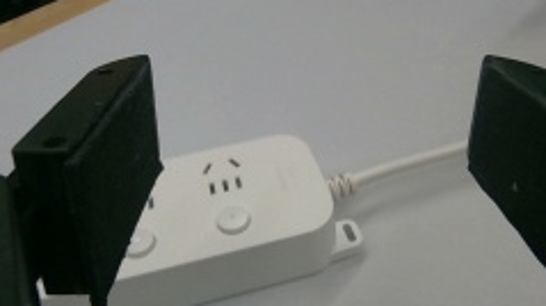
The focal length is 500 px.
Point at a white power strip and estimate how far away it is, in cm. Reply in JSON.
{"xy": [238, 231], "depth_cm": 21.6}
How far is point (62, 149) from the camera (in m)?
0.07
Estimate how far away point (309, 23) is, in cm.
42.6
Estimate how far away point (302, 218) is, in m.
0.22
